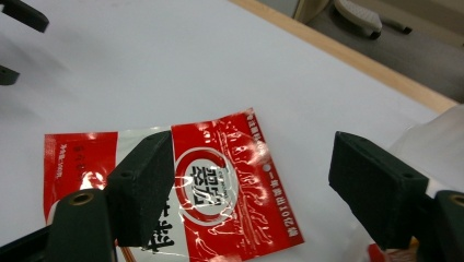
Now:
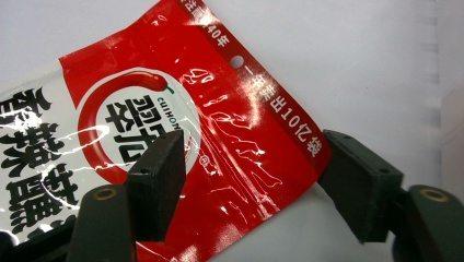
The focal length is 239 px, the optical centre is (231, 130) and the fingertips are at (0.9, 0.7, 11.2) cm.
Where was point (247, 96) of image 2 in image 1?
[266, 188]
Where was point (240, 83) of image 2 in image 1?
[264, 180]
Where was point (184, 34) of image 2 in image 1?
[242, 138]
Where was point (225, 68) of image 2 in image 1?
[259, 168]
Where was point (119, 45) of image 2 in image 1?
[205, 130]
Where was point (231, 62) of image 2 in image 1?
[263, 167]
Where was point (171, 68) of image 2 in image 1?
[230, 156]
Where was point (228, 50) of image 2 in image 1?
[264, 159]
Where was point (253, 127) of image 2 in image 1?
[263, 206]
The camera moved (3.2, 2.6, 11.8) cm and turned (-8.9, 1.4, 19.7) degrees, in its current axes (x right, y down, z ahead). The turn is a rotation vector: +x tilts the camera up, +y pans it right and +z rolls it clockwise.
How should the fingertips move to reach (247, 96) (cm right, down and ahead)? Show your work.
In image 1: (266, 188)
Lens distortion: small
With the camera's turn undone = (266, 188) rotated by (8.9, -1.4, -19.7) degrees = (270, 137)
Parallax in y = 137 − 96 = 41 px
Pixels from centre = 137 − 130 = 7 px
Depth = (focal length × move down − pixels from centre × move ahead) / parallax = (239 × 2.6 − 7 × 11.8) / 41 = (621.4 − 82.6) / 41 = 538.8 / 41 = 13.1 cm
Right of the camera = (x − centre x) × depth / focal length = (247 − 231) × 13.1 / 239 = 0.9 cm
Down from the camera = (y − centre y) × depth / focal length = (96 − 130) × 13.1 / 239 = -1.9 cm
From the fingertips = (right, down, depth) − fingertips = (0.9, -1.9, 13.1) − (0.9, 0.7, 11.2) = (0.0, -2.6, 1.9) cm
Between the fingers? no
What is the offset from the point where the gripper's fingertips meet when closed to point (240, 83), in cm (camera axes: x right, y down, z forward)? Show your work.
In image 1: (264, 180)
Lens distortion: small
With the camera's turn undone = (264, 180) rotated by (8.9, -1.4, -19.7) degrees = (266, 130)
Parallax in y = 130 − 83 = 47 px
Pixels from centre = 130 − 130 = 0 px
Depth = (focal length × move down − pixels from centre × move ahead) / parallax = (239 × 2.6 − 0 × 11.8) / 47 = (621.4 − 0) / 47 = 621.4 / 47 = 13.2 cm
Right of the camera = (x − centre x) × depth / focal length = (240 − 231) × 13.2 / 239 = 0.5 cm
Down from the camera = (y − centre y) × depth / focal length = (83 − 130) × 13.2 / 239 = -2.6 cm
From the fingertips = (right, down, depth) − fingertips = (0.5, -2.6, 13.2) − (0.9, 0.7, 11.2) = (-0.4, -3.3, 2.0) cm
Between the fingers? no
